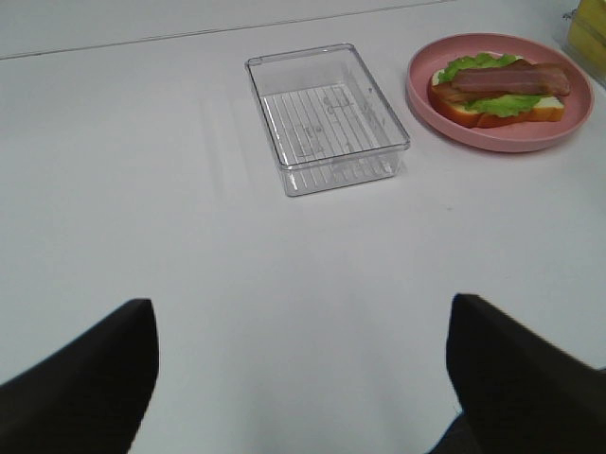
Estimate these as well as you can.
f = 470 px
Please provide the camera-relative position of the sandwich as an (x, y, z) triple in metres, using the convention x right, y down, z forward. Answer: (0.208, -0.131, 0.533)
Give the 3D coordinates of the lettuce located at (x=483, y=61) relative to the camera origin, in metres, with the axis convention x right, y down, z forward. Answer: (0.224, -0.179, 0.578)
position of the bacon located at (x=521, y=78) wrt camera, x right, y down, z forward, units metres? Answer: (0.252, -0.147, 0.540)
